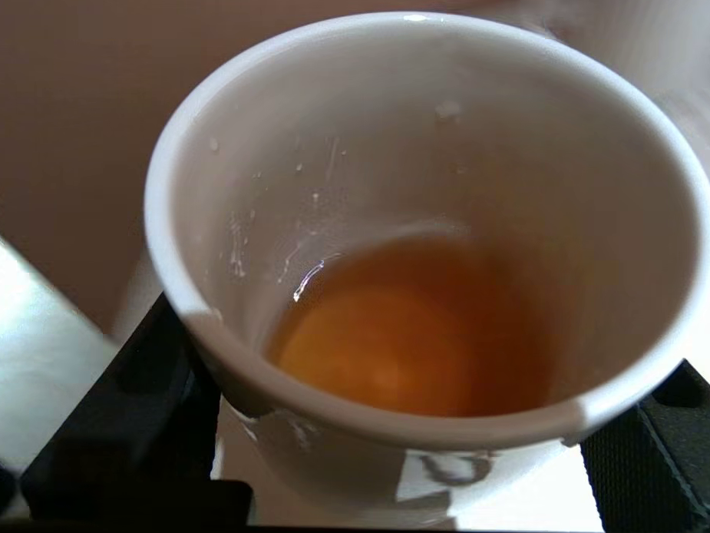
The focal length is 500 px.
I want to know how far the plain white cup seen at [428, 220] is from the spot at pixel [397, 235]. Measure in cm. -> 1.0 cm.
Find the distance between the plain white cup seen at [428, 220] and the camera. Measure in cm. -> 13.8 cm.
How far is the spot at pixel [596, 325] from where the picture was taken? Measure in cm. -> 10.4 cm.
Between the spot at pixel [229, 90] and the spot at pixel [273, 222], which is nearer the lens? -> The spot at pixel [229, 90].
i need the depth for the spot at pixel [48, 101]
Measure in cm. -> 36.9 cm.
Could you estimate how far the spot at pixel [249, 173] is from the camera? Measure in cm. -> 10.6 cm.
Which lies at a shorter distance from the camera: the spot at pixel [623, 226] or the spot at pixel [397, 235]? -> The spot at pixel [623, 226].
Please determine how far apart the spot at pixel [229, 90] and the spot at pixel [623, 226] are. Measure in cm. -> 7.9 cm.
